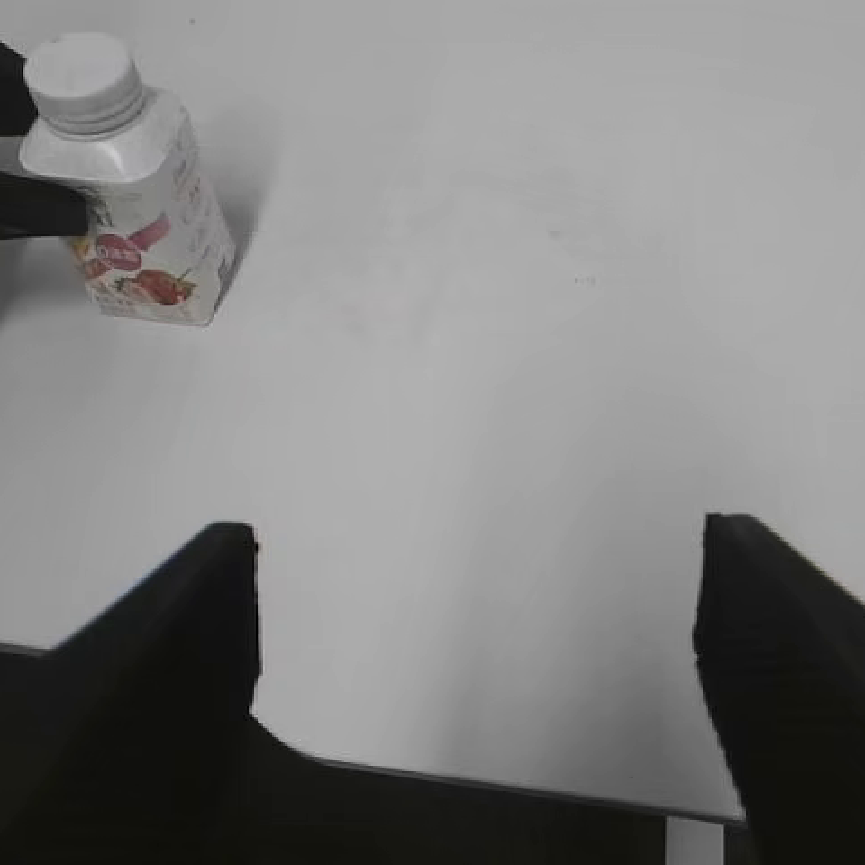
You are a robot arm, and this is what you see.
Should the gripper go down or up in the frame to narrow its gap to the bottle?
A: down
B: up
B
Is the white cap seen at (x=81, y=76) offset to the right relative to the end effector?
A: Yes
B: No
B
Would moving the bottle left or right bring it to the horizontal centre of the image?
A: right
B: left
A
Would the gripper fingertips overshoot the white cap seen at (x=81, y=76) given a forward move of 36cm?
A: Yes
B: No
A
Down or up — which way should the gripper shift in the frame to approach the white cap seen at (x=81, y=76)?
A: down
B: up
B
